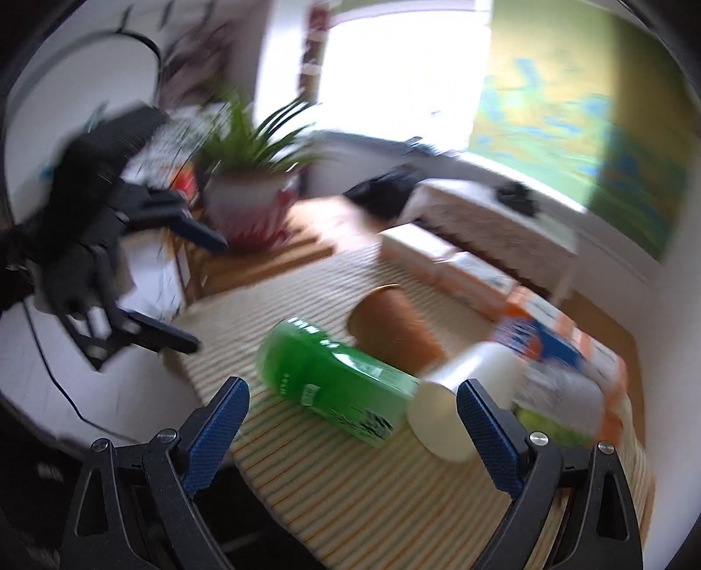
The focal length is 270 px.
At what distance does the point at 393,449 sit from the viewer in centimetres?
20.1

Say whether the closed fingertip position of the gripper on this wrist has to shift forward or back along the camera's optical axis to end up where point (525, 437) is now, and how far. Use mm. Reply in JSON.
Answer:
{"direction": "back", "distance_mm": 65}

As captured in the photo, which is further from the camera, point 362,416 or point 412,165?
point 412,165

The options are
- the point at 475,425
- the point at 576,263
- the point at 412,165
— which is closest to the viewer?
the point at 475,425

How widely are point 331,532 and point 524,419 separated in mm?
168

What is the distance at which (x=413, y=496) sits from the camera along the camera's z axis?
16.8 cm

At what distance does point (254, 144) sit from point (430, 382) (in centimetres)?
41.2

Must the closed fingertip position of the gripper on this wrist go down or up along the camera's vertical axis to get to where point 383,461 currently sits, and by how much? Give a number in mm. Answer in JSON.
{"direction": "down", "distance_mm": 91}

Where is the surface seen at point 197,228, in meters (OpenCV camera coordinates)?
(-0.130, -0.063, 0.195)

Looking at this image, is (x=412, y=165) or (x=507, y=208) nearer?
(x=507, y=208)

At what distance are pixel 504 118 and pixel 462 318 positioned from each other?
1.56 meters

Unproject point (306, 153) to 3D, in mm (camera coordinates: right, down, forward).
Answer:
(-76, -254, 402)

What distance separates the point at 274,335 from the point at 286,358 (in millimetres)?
21

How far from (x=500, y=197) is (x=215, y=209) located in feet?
3.74

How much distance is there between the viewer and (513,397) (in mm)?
177

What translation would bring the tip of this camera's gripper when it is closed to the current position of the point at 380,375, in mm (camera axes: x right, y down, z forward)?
(18, 12, 51)

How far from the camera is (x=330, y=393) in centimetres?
18.1

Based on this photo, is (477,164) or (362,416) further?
(477,164)

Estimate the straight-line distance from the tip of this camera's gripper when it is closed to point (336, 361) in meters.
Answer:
0.06

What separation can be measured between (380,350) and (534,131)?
1656mm

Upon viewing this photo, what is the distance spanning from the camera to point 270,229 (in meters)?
0.42

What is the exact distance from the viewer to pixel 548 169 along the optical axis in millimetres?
1094

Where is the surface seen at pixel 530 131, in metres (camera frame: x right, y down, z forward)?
(1.027, -0.992, 1.061)

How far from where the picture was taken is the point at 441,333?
12.70 inches

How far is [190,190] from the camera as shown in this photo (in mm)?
669

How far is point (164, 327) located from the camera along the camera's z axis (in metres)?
0.14

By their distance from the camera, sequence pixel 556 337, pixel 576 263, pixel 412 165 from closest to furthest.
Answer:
1. pixel 556 337
2. pixel 576 263
3. pixel 412 165
